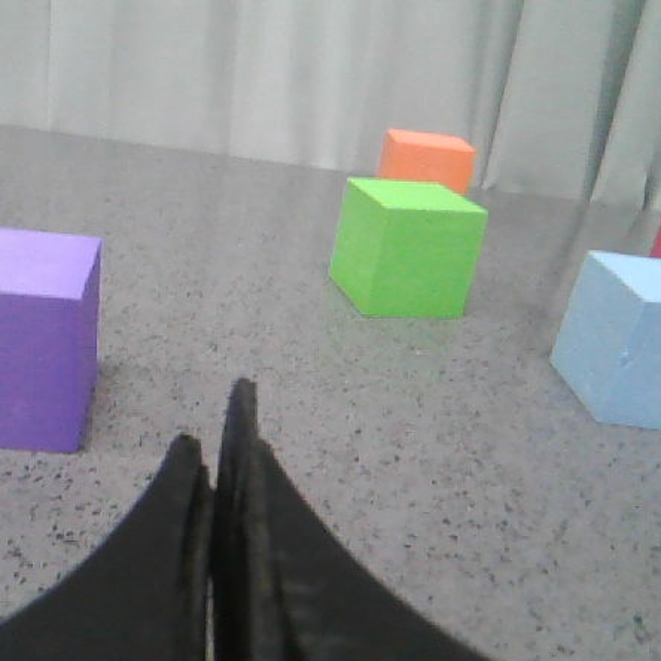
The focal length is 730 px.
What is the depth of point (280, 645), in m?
0.068
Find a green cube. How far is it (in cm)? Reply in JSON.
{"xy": [410, 237], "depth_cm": 38.9}
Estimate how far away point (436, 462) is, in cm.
28.2
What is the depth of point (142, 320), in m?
0.366
